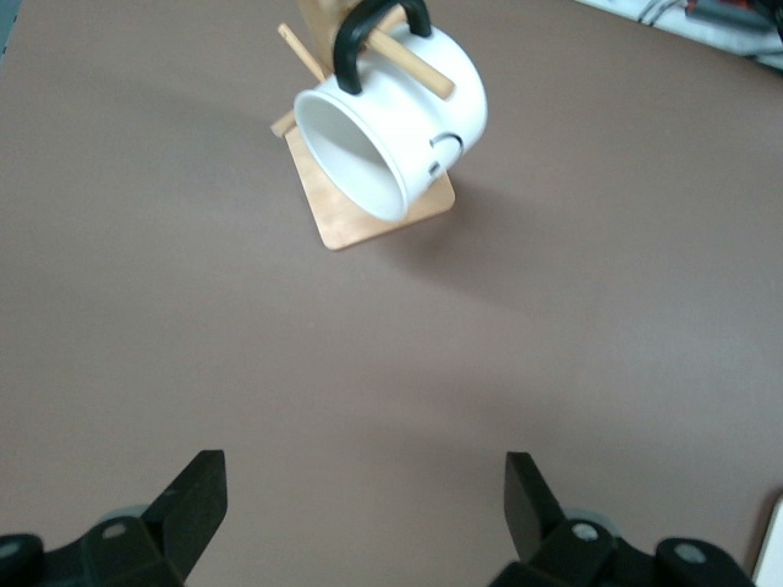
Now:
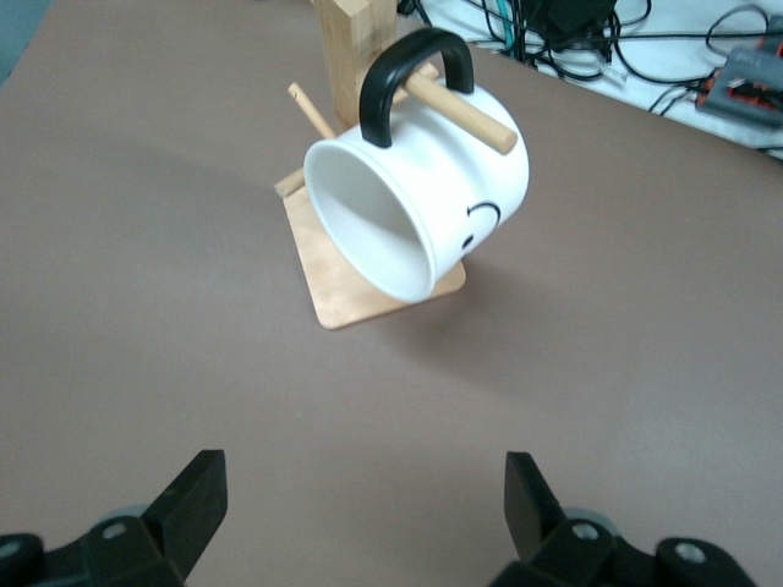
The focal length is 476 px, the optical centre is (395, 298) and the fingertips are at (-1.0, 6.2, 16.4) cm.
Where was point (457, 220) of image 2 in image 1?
[423, 152]
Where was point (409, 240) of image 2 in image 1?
[389, 169]
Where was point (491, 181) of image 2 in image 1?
[447, 116]
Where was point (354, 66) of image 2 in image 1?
[325, 23]
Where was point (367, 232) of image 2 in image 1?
[355, 166]
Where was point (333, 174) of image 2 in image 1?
[318, 117]
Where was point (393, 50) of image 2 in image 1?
[357, 10]
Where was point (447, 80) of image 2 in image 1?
[409, 25]
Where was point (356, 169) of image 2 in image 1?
[336, 114]
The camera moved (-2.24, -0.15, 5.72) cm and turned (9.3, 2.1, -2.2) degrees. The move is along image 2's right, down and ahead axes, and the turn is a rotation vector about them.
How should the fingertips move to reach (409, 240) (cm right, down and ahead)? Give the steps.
In image 1: (389, 169)
Lens distortion: small
Without the rotation = (389, 169) rotated by (-9.3, -2.1, 2.2) degrees = (375, 249)
Shift in x = 375 - 409 = -34 px
Pixels from centre = 375 - 395 = -20 px
Depth = (focal length * move right - pixels from centre * move ahead) / shift = (476 * (-2.24) - (-20) * 5.72) / (-34) = (-1066.24 - (-114.4)) / (-34) = -951.84 / (-34) = 28.0 cm
Right of the camera = (x - centre x) * depth / focal length = (409 - 395) * 28.0 / 476 = 0.8 cm
Down from the camera = (y - centre y) * depth / focal length = (240 - 298) * 28.0 / 476 = -3.4 cm
Offset = (right, down, depth) - fingertips = (0.8, -3.4, 28.0) - (-1.0, 6.2, 16.4) = (1.8, -9.6, 11.6) cm
Is that point where the fingertips would close? no
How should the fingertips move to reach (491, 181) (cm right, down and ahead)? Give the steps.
In image 1: (447, 116)
Lens distortion: small
Without the rotation = (447, 116) rotated by (-9.3, -2.1, 2.2) degrees = (433, 202)
Shift in x = 433 - 491 = -58 px
Pixels from centre = 433 - 395 = 38 px
Depth = (focal length * move right - pixels from centre * move ahead) / shift = (476 * (-2.24) - 38 * 5.72) / (-58) = (-1066.24 - 217.36) / (-58) = -1283.6 / (-58) = 22.1 cm
Right of the camera = (x - centre x) * depth / focal length = (491 - 395) * 22.1 / 476 = 4.5 cm
Down from the camera = (y - centre y) * depth / focal length = (181 - 298) * 22.1 / 476 = -5.4 cm
Offset = (right, down, depth) - fingertips = (4.5, -5.4, 22.1) - (-1.0, 6.2, 16.4) = (5.5, -11.6, 5.7) cm
Is that point where the fingertips would close? no
